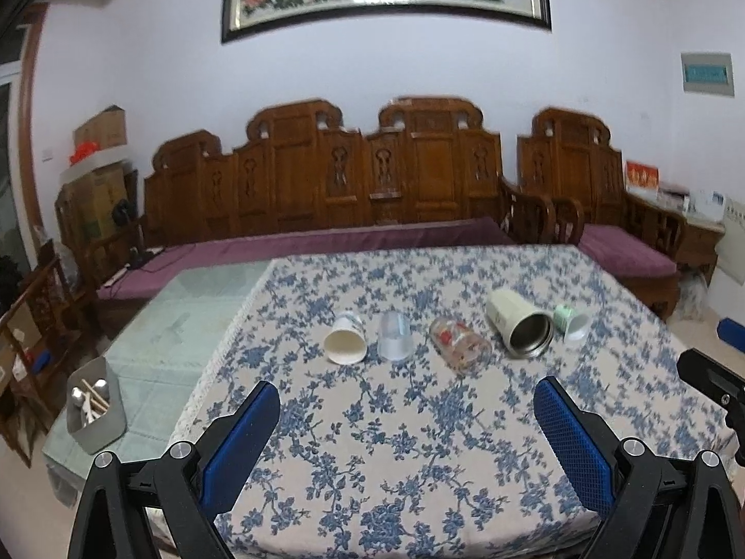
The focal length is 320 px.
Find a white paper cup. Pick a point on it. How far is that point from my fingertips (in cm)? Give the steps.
Where the fingertips would meet: pixel (407, 375), depth ≈ 13.1 cm
White paper cup: pixel (346, 346), depth ≈ 51.5 cm
Ahead = object depth − fingertip depth = 51.5 − 13.1 = 38.4 cm
Right of the fingertips ≈ -10.2 cm
Down from the fingertips ≈ 5.4 cm
Distance = √(ahead² + right² + down²) = √(38.4² + (-10.2)² + 5.4²) = 40.1 cm
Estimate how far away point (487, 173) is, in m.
1.510
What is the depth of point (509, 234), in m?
1.405
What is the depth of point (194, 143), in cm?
136.3
